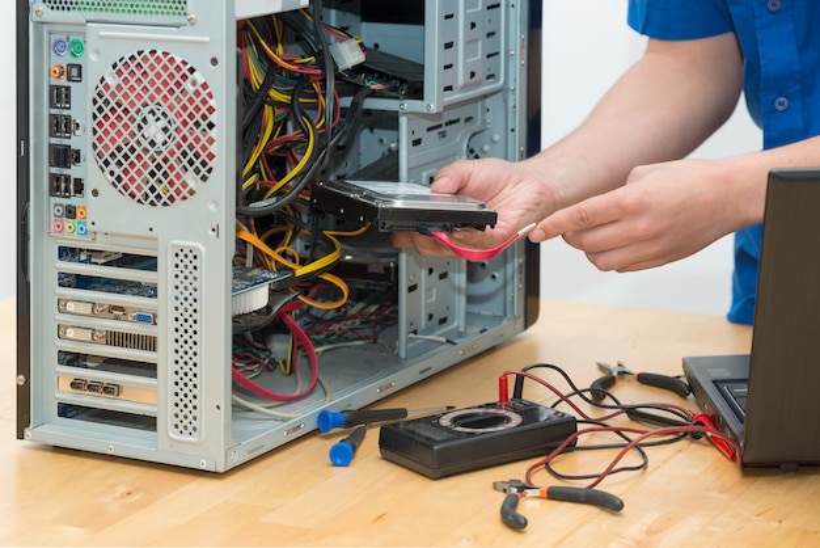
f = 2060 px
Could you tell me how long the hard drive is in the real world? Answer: Approximately 0.5 feet.
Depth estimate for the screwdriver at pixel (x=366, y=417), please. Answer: Approximately 5.3 feet.
